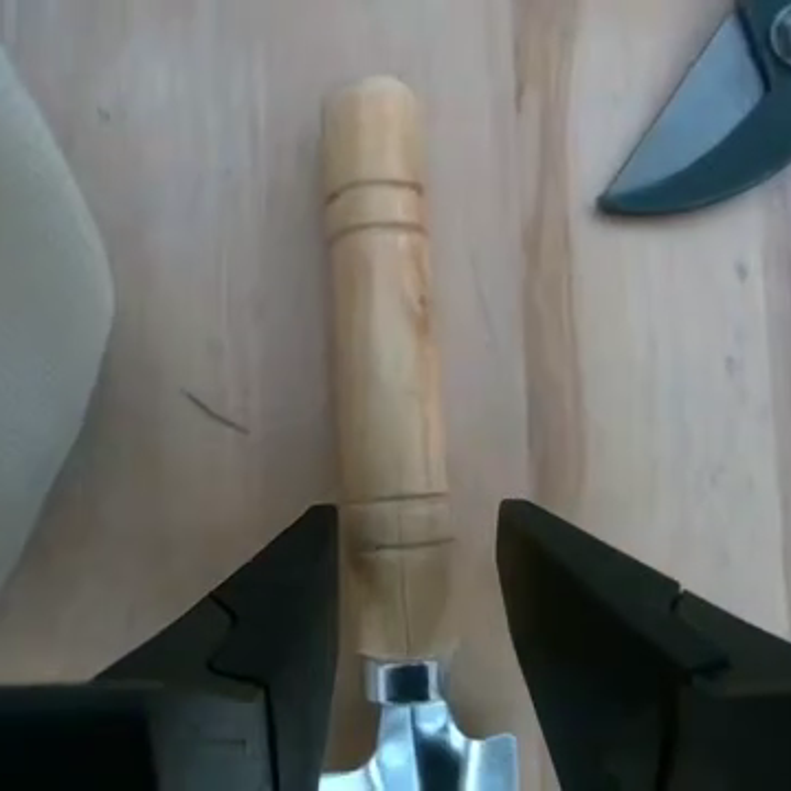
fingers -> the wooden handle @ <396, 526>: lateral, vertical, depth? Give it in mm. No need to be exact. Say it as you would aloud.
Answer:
Three millimetres left; two millimetres up; four millimetres back
